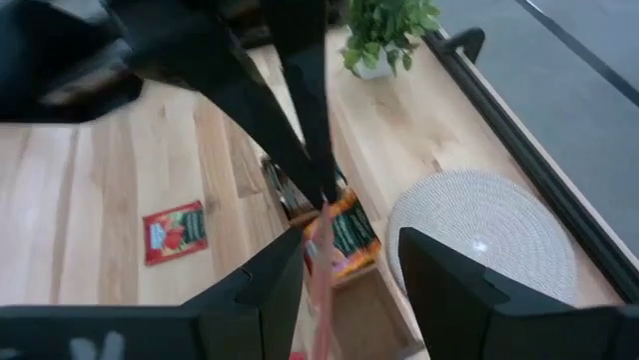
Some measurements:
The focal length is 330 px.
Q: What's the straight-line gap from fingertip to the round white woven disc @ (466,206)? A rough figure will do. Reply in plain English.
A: Distance from the claw tips to the round white woven disc is estimated at 32 cm.
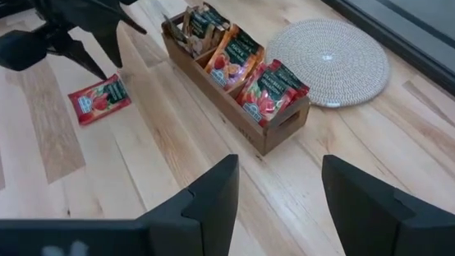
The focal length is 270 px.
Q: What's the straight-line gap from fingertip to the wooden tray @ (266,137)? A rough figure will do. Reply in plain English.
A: Distance from the claw tips to the wooden tray is estimated at 20 cm.
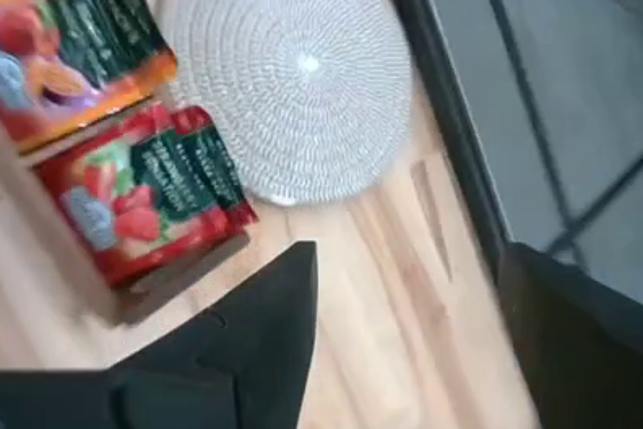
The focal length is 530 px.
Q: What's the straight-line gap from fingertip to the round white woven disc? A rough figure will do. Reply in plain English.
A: Distance from the claw tips to the round white woven disc is estimated at 27 cm.
